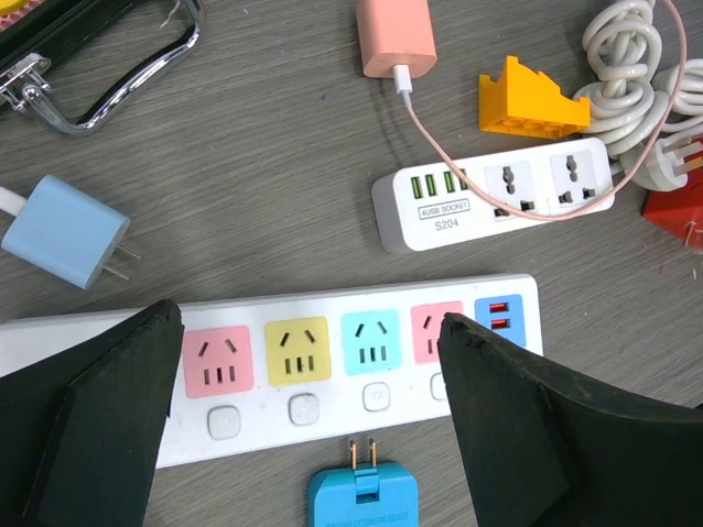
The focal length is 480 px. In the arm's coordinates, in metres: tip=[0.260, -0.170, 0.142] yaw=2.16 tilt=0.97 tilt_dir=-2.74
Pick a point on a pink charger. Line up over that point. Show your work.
Pink charger: at (393, 20)
Going straight down, the gripper lands at: (260, 314)
Error right in the picture ≈ 0.075 m
Error up in the picture ≈ 0.169 m
Picture right, in the arm's axes = (cos(yaw), sin(yaw)) = (cos(2.16), sin(2.16)) = (-0.556, 0.831)
Picture up, in the arm's axes = (-sin(yaw), cos(yaw)) = (-0.831, -0.556)
Move = error right × picture right + error up × picture up = 0.075 × (-0.556, 0.831) + 0.169 × (-0.831, -0.556) = (-0.182, -0.032) m
Goal = tip + move = (0.260, -0.170) + (-0.182, -0.032) = (0.078, -0.202) m
Distance to move = √((-0.182)² + (-0.032)²) = 0.185 m
Lined up to begin with (within 0.02 m)? 0.185 ≥ 0.02, so no
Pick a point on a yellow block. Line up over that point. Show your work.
Yellow block: at (526, 109)
Going straight down, the gripper lands at: (260, 314)
Error right in the picture ≈ 0.162 m
Error up in the picture ≈ 0.126 m
Picture right, in the arm's axes = (cos(yaw), sin(yaw)) = (cos(2.16), sin(2.16)) = (-0.556, 0.831)
Picture up, in the arm's axes = (-sin(yaw), cos(yaw)) = (-0.831, -0.556)
Move = error right × picture right + error up × picture up = 0.162 × (-0.556, 0.831) + 0.126 × (-0.831, -0.556) = (-0.195, 0.065) m
Goal = tip + move = (0.260, -0.170) + (-0.195, 0.065) = (0.065, -0.105) m
Distance to move = √((-0.195)² + 0.065²) = 0.206 m
Lined up to begin with (within 0.02 m)? 0.206 ≥ 0.02, so no
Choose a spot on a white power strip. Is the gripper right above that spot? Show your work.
White power strip: at (545, 179)
Going straight down, the gripper lands at: (260, 314)
Error right in the picture ≈ 0.178 m
Error up in the picture ≈ 0.083 m
Picture right, in the arm's axes = (cos(yaw), sin(yaw)) = (cos(2.16), sin(2.16)) = (-0.556, 0.831)
Picture up, in the arm's axes = (-sin(yaw), cos(yaw)) = (-0.831, -0.556)
Move = error right × picture right + error up × picture up = 0.178 × (-0.556, 0.831) + 0.083 × (-0.831, -0.556) = (-0.168, 0.102) m
Goal = tip + move = (0.260, -0.170) + (-0.168, 0.102) = (0.092, -0.068) m
Distance to move = √((-0.168)² + 0.102²) = 0.197 m
Lined up (within 0.02 m)? 0.197 ≥ 0.02, so no
